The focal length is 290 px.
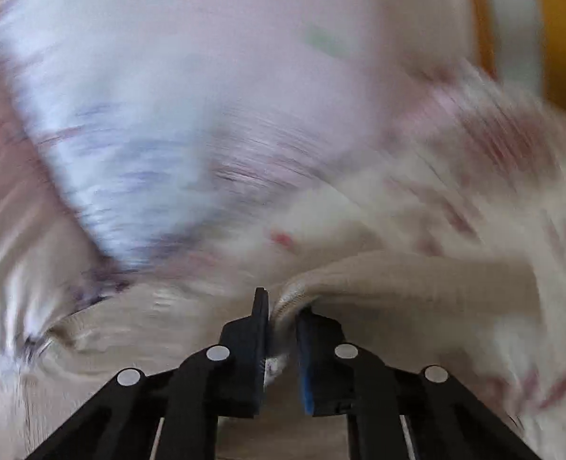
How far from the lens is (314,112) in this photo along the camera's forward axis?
246mm

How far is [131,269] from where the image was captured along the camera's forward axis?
0.983 ft

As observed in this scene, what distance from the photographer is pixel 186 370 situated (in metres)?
0.07

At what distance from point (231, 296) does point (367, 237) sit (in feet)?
0.41

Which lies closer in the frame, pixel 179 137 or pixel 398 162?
pixel 179 137

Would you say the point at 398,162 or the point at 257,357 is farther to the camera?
the point at 398,162

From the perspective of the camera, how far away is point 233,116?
0.759 ft

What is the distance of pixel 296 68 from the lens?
217mm

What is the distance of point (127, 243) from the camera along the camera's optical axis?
280mm

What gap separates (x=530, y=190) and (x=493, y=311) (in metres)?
0.13

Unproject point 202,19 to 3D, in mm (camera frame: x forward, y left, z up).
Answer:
(179, 64, 166)

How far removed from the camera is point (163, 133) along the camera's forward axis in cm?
22.4

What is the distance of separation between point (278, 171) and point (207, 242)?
0.336 ft

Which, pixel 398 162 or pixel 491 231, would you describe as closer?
pixel 491 231

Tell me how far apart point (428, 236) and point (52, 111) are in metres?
0.36

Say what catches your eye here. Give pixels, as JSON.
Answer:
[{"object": "beige knit sleeve", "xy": [400, 278]}]

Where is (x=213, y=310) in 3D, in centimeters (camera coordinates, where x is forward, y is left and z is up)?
(23.1, 5.8, -6.7)

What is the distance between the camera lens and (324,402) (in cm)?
6.5
